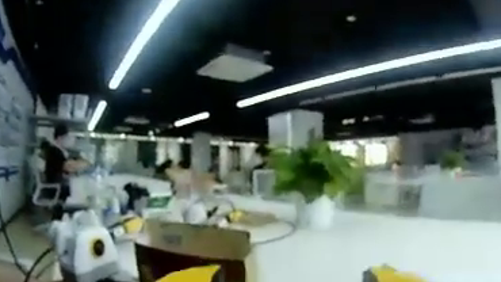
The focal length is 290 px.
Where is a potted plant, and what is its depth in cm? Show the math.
Position in the image: (313, 171)
Endpoints: (277, 193), (355, 177)
Size in pixels = sqrt((355 - 277)^2 + (193 - 177)^2) = 80 px
Real size: about 28.7 cm
Distance from the camera = focal length * real size / size in pixels = 290 * 28.7 / 80 = 104.0 cm
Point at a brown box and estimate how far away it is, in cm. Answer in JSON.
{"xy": [168, 246], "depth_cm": 25.0}
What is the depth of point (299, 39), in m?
3.884
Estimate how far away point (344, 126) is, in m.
6.130
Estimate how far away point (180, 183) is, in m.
1.563
